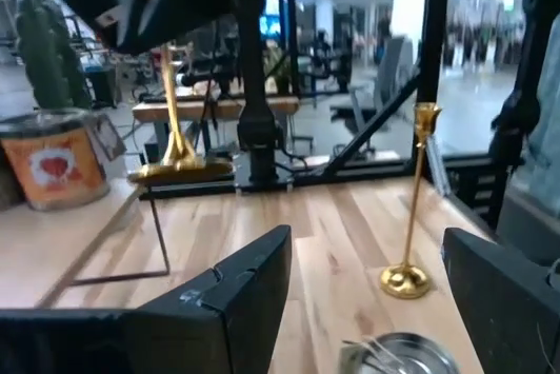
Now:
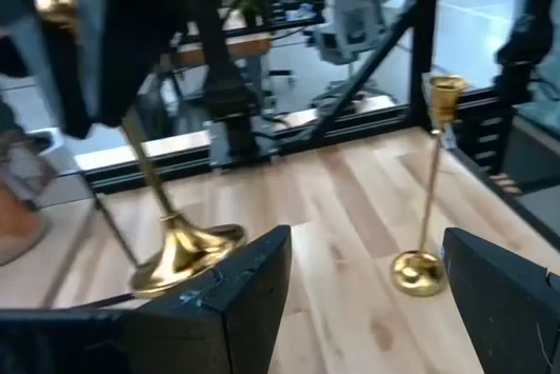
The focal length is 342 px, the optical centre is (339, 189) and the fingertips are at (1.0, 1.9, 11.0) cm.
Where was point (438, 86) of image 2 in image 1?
[421, 108]
